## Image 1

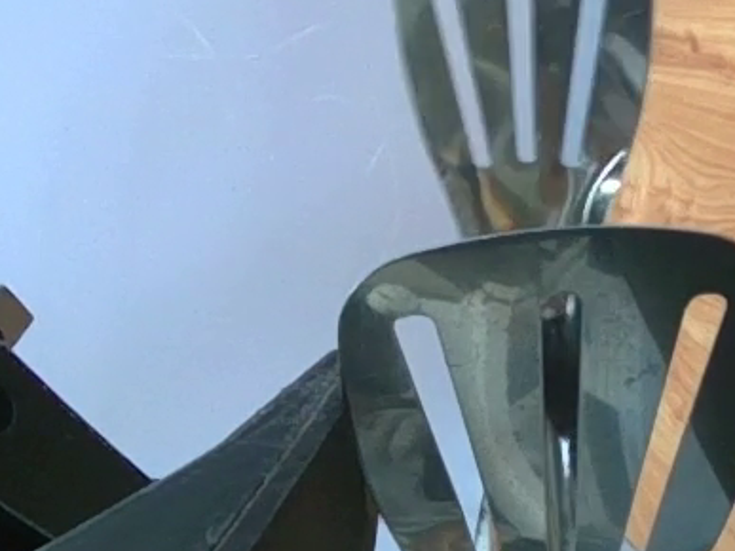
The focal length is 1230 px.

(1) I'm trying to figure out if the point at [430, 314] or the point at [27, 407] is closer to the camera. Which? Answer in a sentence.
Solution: The point at [430, 314] is the nearer one.
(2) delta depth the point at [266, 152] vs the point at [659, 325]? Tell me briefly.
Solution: Looks like 649 millimeters.
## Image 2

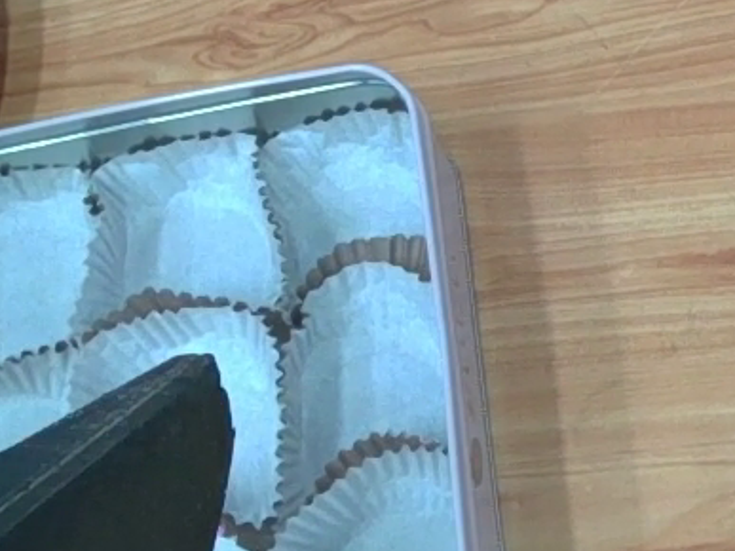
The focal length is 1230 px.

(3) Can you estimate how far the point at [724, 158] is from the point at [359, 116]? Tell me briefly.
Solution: About 121 millimeters apart.
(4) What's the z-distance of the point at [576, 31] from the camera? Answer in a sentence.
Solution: It's 424 millimeters away.
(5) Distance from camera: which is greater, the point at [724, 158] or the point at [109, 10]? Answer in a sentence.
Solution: The point at [109, 10] is the more distant one.
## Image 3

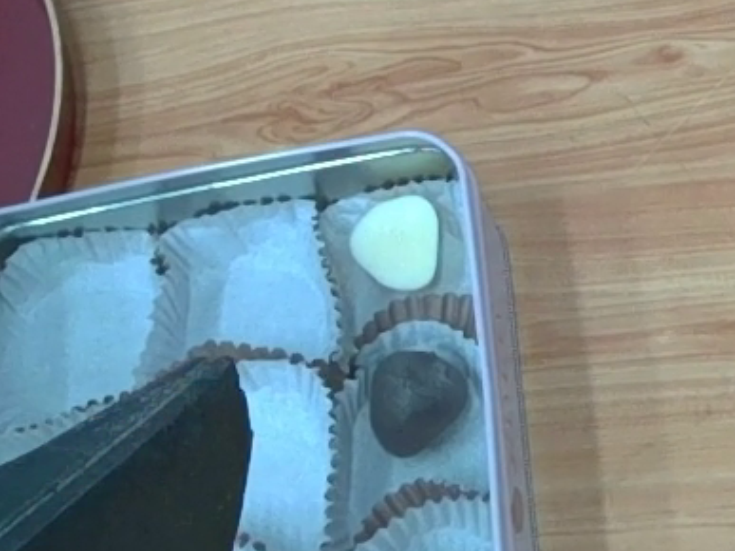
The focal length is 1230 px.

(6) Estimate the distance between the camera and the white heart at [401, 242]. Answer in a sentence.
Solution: It's roughly 420 millimeters from the lens.
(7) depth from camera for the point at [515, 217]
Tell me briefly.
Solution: Roughly 438 millimeters from the viewpoint.
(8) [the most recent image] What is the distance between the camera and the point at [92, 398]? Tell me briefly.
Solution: Depth: 427 millimeters.
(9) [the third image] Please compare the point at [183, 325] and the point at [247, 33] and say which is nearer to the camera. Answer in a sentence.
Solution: Pretty sure it's the point at [183, 325].
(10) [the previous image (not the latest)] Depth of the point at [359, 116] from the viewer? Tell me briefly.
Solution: 405 millimeters.
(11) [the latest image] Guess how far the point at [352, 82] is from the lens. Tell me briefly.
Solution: Close to 484 millimeters.
